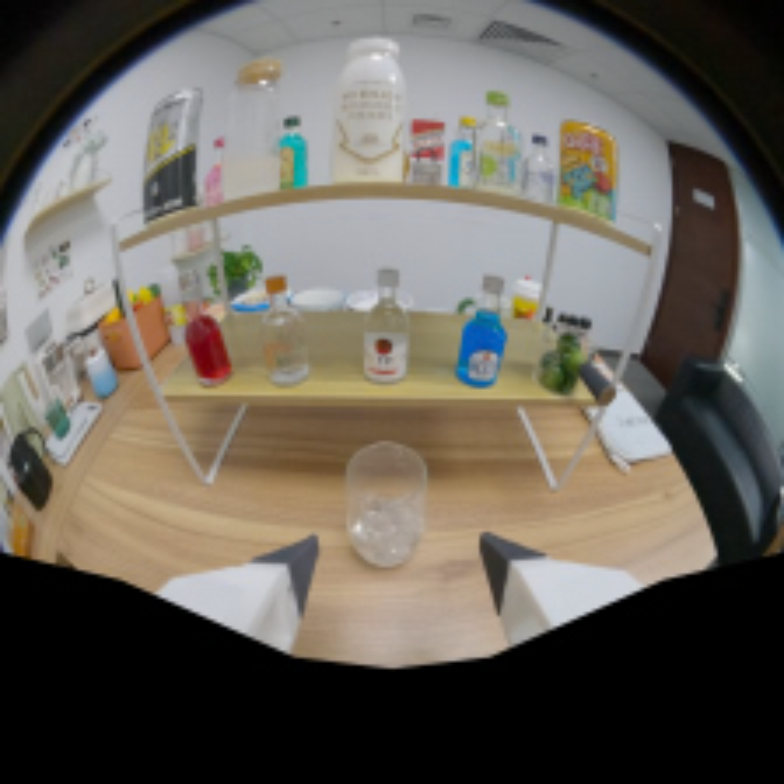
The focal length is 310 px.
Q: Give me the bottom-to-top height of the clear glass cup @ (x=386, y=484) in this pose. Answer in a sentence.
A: It stands 13.5 cm high.
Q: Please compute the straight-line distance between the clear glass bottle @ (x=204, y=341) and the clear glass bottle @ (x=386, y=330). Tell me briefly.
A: Roughly 16.6 cm in a straight line.
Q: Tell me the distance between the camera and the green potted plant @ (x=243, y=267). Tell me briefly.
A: 123.3 cm from the camera.
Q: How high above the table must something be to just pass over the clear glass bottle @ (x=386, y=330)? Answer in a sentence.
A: Its top is 25.3 cm up.
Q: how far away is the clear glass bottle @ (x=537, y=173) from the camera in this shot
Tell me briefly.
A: Close to 23.3 cm.
